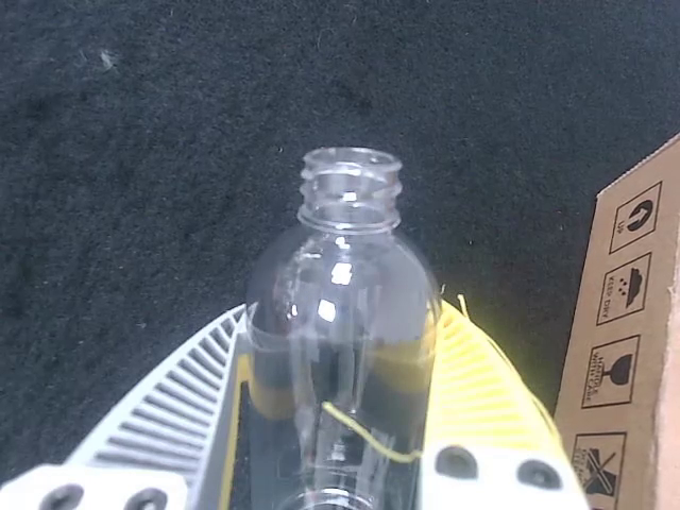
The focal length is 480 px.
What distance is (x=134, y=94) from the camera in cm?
19.5

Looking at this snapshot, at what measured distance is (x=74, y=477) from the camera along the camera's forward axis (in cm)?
7.5

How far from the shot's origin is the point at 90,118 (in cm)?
18.8

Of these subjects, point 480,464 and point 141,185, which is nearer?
point 480,464

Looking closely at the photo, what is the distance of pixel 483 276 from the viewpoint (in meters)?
0.193

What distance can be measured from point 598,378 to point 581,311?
0.116 feet

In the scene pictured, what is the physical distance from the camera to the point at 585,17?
0.266 m

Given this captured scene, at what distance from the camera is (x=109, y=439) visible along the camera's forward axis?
0.285 feet

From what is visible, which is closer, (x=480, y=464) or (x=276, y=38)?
(x=480, y=464)

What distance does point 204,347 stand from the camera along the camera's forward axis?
112 mm

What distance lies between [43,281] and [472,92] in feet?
0.641

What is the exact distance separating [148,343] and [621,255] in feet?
0.564

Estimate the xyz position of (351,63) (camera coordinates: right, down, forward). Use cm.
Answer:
(1.1, -8.5, 22.2)

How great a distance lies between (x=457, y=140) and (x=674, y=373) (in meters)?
0.123

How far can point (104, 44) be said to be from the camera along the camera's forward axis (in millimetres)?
202

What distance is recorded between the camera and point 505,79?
236 millimetres

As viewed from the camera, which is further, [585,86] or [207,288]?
[585,86]

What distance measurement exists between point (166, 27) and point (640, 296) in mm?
212

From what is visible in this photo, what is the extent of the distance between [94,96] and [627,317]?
211mm

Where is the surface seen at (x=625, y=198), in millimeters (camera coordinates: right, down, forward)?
(120, -20, 196)

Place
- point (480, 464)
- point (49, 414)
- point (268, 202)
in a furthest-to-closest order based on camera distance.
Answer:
point (268, 202) > point (49, 414) > point (480, 464)

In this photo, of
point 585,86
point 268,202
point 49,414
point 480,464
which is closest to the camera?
point 480,464

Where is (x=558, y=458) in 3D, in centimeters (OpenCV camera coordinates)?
(3.9, 3.6, 8.3)
